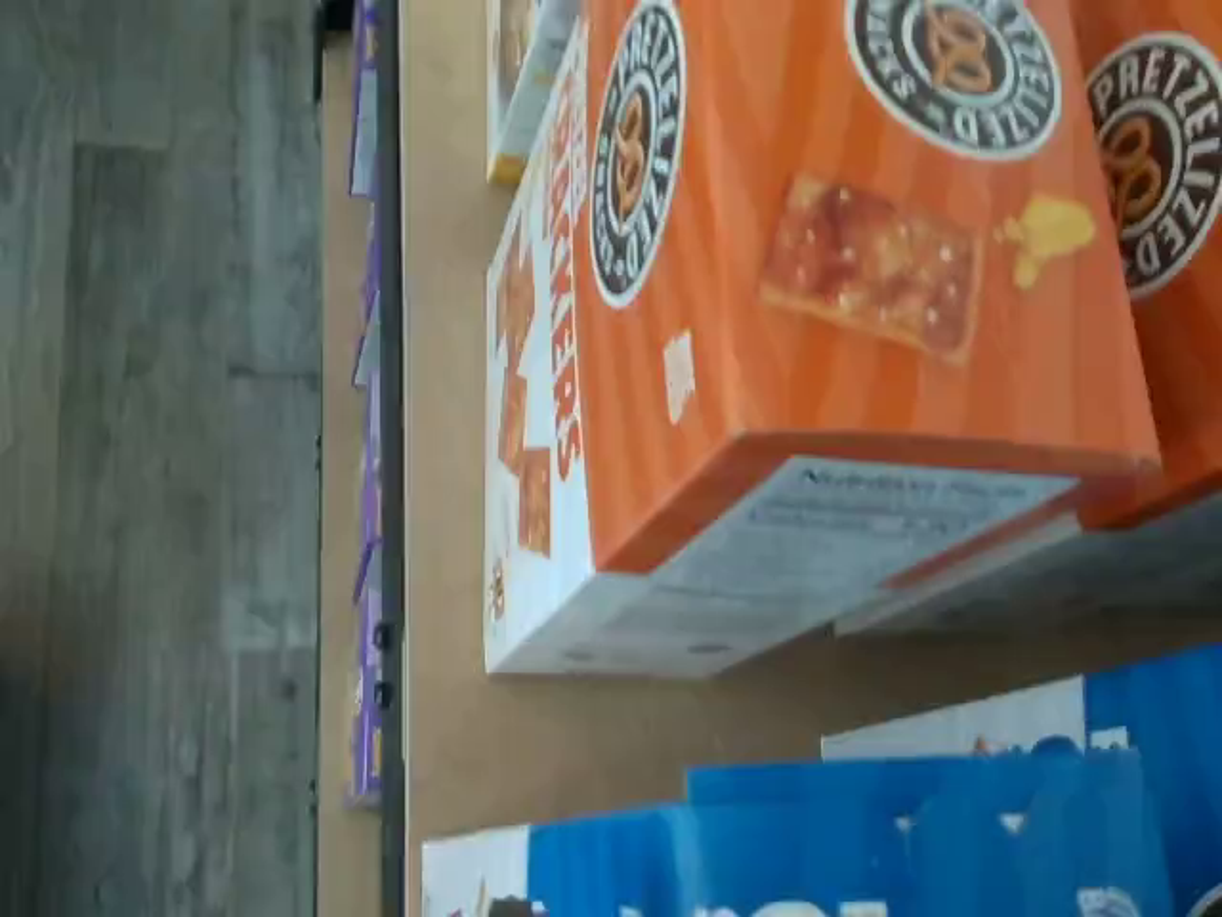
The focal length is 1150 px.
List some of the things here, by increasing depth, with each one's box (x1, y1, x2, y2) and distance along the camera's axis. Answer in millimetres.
1. blue snack package: [422, 755, 1170, 917], 126 mm
2. orange cracker box: [485, 0, 1159, 676], 165 mm
3. blue snack package: [823, 646, 1222, 917], 229 mm
4. orange cracker box: [838, 0, 1222, 630], 244 mm
5. white and yellow box: [487, 0, 580, 183], 341 mm
6. purple package: [348, 577, 384, 806], 762 mm
7. purple package: [353, 373, 382, 598], 830 mm
8. purple package: [349, 0, 378, 199], 953 mm

